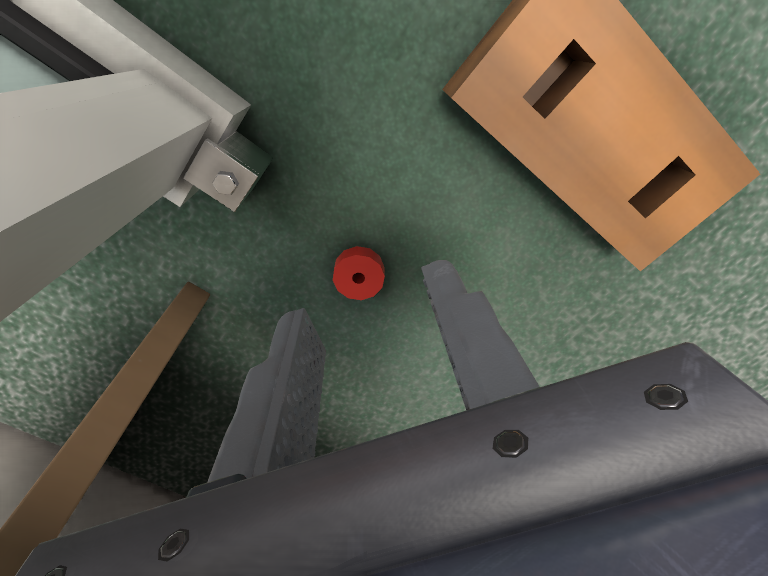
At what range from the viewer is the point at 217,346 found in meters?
0.265

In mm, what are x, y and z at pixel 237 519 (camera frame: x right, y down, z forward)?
(-21, 34, 63)

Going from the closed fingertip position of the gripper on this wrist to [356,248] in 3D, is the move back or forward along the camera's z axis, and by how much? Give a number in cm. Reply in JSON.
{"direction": "forward", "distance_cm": 6.9}

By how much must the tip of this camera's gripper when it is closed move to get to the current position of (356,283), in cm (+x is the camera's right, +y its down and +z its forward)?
(-1.0, -1.0, 7.1)

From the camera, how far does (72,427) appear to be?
299mm

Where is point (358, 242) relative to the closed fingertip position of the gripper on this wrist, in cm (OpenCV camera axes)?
(-0.9, -3.2, 7.5)

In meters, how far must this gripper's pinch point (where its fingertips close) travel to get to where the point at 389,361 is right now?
0.123

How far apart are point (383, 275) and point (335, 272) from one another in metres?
0.025

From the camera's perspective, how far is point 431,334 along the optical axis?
10.32 inches

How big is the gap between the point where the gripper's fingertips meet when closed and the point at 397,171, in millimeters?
86

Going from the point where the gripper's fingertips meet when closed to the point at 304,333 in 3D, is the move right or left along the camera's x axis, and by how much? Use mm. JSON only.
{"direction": "left", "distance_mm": 21}

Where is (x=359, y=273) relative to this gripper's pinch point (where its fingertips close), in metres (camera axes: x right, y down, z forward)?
(-0.009, -0.016, 0.081)

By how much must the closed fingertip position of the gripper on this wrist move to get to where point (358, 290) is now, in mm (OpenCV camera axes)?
(-9, -7, 74)

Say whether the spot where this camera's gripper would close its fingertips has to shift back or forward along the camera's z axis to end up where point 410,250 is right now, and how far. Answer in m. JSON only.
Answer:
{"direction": "forward", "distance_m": 0.078}

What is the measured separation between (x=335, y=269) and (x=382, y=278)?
25 millimetres

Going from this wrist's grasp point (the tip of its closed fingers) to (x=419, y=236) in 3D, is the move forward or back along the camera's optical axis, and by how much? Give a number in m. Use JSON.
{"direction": "forward", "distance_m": 0.074}

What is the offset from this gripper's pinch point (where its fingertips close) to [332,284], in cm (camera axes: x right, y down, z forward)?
(-2.4, -1.0, 8.8)

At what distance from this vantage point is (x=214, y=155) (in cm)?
17.6

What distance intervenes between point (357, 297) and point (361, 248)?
0.026m

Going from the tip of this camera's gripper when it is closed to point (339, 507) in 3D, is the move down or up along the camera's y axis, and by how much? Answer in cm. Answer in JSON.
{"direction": "down", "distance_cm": 2.2}
